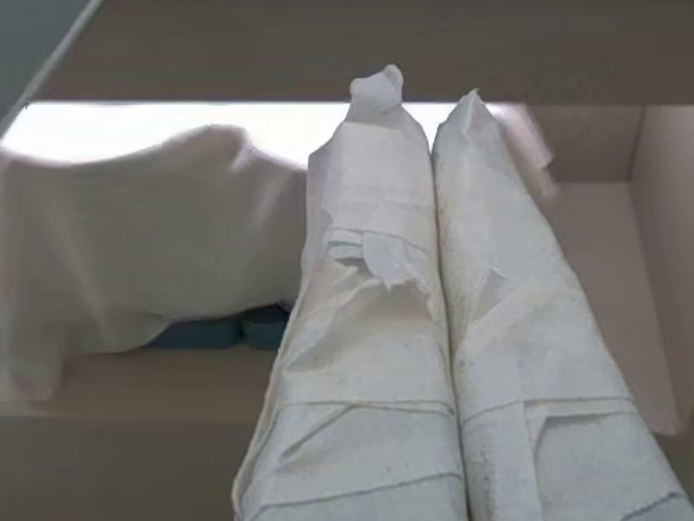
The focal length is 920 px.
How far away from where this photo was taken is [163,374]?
0.943 meters

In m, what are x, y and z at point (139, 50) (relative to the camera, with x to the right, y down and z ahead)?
(-0.131, -0.133, 0.572)

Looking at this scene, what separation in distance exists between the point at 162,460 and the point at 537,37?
618mm

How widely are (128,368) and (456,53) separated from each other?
541 mm

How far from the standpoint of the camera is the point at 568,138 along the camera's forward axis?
3.593 ft

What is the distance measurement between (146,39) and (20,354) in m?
0.466

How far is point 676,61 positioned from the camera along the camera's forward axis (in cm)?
56.1

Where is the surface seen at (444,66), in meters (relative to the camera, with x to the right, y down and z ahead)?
(0.060, -0.121, 0.565)

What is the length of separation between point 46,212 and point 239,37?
36.1 centimetres

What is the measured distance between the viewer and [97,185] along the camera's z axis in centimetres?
81.6

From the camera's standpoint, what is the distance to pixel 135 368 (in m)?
0.948

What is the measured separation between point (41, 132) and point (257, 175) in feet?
0.666

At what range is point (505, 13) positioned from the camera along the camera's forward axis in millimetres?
536

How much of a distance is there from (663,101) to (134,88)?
0.345m

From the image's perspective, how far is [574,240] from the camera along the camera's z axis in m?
1.049

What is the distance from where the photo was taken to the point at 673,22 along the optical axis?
0.537 metres

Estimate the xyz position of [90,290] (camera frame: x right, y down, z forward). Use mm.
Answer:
(-248, 27, 888)

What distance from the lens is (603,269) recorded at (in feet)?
3.322
